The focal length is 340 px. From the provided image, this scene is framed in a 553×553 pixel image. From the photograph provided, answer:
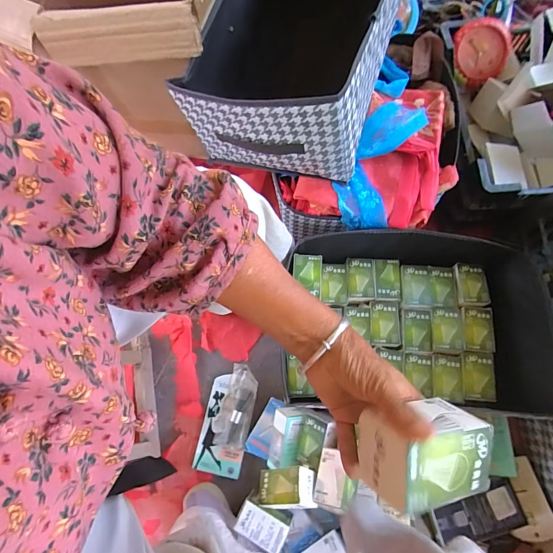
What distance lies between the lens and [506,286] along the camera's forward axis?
2.042ft

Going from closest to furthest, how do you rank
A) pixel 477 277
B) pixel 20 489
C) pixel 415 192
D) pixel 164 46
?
pixel 20 489 → pixel 164 46 → pixel 415 192 → pixel 477 277

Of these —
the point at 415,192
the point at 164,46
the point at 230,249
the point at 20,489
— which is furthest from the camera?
the point at 415,192

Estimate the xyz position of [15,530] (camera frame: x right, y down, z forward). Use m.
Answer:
(-0.134, 0.131, 0.178)

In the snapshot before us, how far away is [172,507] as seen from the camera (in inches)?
25.83

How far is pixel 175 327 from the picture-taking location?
748 mm

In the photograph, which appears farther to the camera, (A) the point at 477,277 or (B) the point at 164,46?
(A) the point at 477,277

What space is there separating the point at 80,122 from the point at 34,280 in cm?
9.6

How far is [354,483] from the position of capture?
0.53 m

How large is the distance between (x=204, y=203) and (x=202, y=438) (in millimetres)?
564

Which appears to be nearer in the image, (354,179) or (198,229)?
(198,229)

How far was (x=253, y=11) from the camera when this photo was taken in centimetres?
63.0

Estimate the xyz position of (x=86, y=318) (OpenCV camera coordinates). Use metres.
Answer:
(-0.137, 0.031, 0.249)

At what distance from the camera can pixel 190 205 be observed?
26.2cm

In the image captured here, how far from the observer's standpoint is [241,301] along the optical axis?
0.29 m

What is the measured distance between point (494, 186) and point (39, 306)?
70.9cm

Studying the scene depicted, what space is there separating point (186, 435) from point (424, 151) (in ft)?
2.31

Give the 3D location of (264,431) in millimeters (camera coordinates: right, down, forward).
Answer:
(-22, 297, 660)

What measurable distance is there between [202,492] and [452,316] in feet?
1.85

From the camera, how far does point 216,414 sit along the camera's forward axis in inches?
27.09

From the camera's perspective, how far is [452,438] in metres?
0.24

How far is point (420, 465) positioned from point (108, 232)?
260mm

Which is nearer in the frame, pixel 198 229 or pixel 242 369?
pixel 198 229
